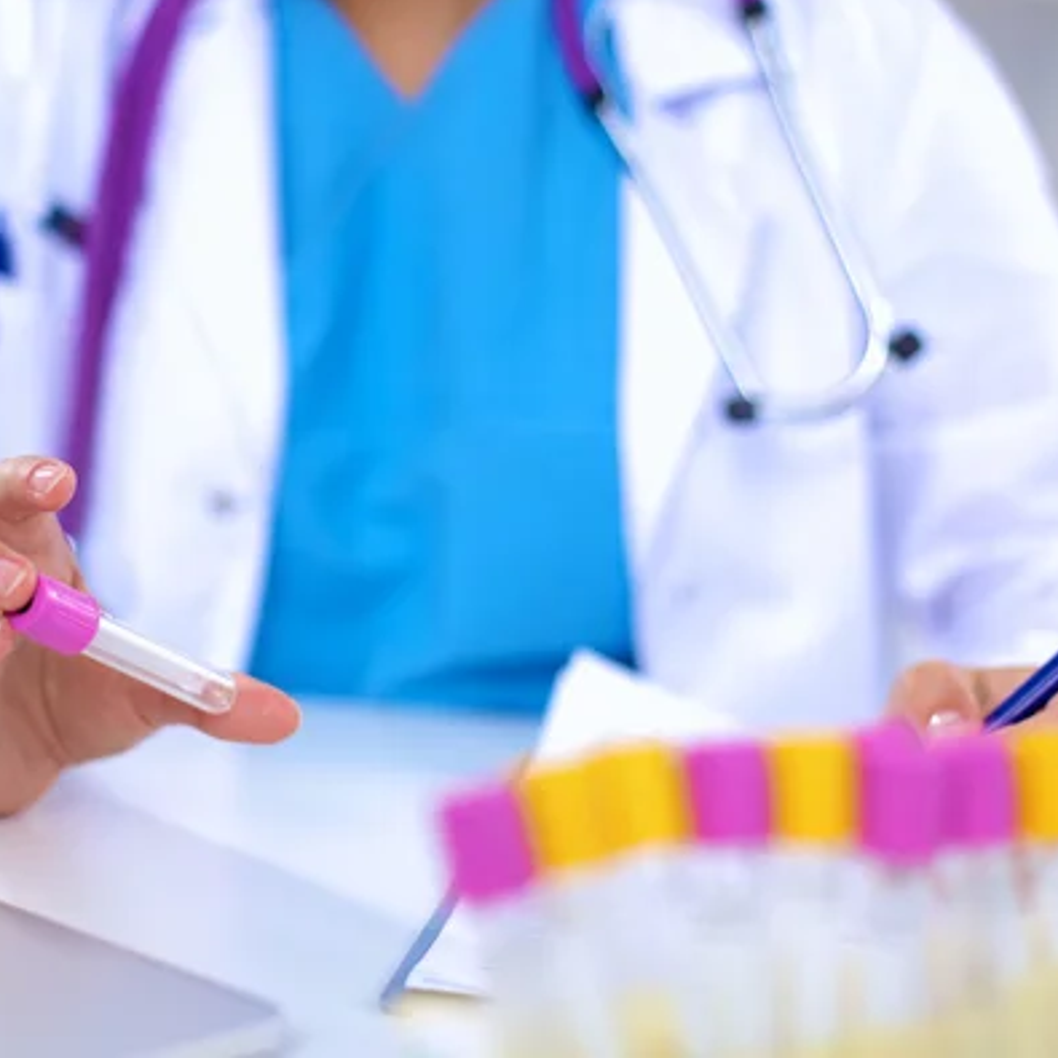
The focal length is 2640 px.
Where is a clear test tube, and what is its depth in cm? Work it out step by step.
Location: (116, 646)
Endpoints: (28, 603), (231, 703)
Size in the image = sqrt((231 - 28)^2 + (703 - 603)^2) = 226 px
Actual size ≈ 6.6 cm
Distance from the camera = focal length * actual size / size in the image = 2640 * 6.6 / 226 = 77.1 cm
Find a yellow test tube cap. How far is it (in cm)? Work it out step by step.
Location: (815, 788)
Endpoints: (807, 735), (820, 845)
Size in the image = sqrt((820 - 807)^2 + (845 - 735)^2) = 111 px
Actual size ≈ 2.2 cm
Distance from the camera = focal length * actual size / size in the image = 2640 * 2.2 / 111 = 52.3 cm
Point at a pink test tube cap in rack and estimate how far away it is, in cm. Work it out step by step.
Location: (898, 802)
Endpoints: (887, 732), (909, 866)
Size in the image = sqrt((909 - 887)^2 + (866 - 732)^2) = 136 px
Actual size ≈ 2.7 cm
Distance from the camera = focal length * actual size / size in the image = 2640 * 2.7 / 136 = 52.4 cm
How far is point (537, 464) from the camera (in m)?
1.160
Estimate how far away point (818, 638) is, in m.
1.147
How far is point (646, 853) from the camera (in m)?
0.523
